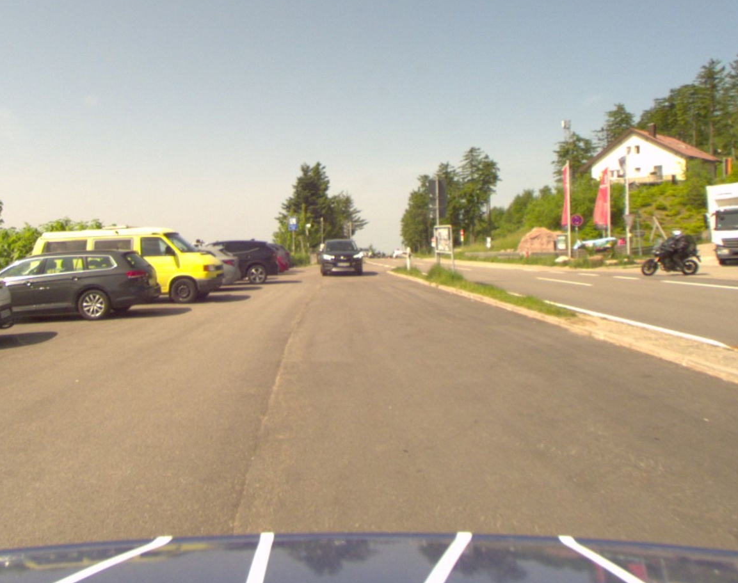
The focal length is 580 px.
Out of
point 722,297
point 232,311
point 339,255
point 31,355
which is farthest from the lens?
point 339,255

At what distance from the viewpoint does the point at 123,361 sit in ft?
25.8

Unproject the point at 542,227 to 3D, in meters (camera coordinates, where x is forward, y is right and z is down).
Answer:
(54.68, 14.50, -5.84)

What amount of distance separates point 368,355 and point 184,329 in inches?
164

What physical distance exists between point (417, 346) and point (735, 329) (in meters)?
5.55

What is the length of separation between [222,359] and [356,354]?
1.88m

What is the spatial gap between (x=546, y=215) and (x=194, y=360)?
57408mm

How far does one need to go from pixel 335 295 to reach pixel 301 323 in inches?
209

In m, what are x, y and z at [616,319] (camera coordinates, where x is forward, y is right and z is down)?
(12.00, 4.44, 0.46)

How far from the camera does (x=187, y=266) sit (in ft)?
45.7

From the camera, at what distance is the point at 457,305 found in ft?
47.0

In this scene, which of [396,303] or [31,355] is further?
[396,303]

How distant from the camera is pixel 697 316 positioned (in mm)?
12675

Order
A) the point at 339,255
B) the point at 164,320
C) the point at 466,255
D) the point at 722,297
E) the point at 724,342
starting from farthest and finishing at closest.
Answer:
the point at 466,255, the point at 339,255, the point at 722,297, the point at 164,320, the point at 724,342

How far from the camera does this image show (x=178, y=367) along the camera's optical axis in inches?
296

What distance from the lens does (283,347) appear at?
8953 mm

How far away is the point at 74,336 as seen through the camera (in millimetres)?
9985

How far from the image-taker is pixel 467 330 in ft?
34.4

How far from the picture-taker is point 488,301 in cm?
1418

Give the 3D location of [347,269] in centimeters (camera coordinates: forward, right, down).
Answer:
(2500, -116, -99)

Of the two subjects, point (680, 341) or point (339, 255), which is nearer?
point (680, 341)

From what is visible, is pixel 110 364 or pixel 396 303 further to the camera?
pixel 396 303

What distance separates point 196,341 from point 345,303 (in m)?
5.83
